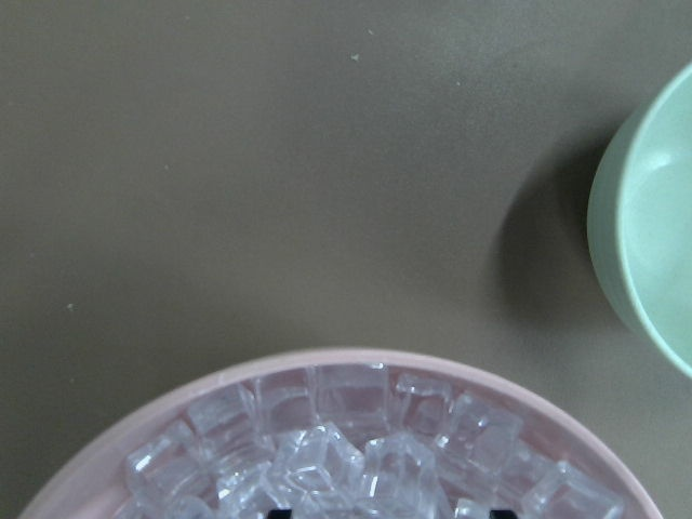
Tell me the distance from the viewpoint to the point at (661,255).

0.227 metres.

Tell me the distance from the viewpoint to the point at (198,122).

0.214 metres.

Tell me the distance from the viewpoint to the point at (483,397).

0.162 metres.

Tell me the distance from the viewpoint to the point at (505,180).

0.226 metres.

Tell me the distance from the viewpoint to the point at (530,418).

0.158 metres.

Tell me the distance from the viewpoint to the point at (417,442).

0.168 metres.

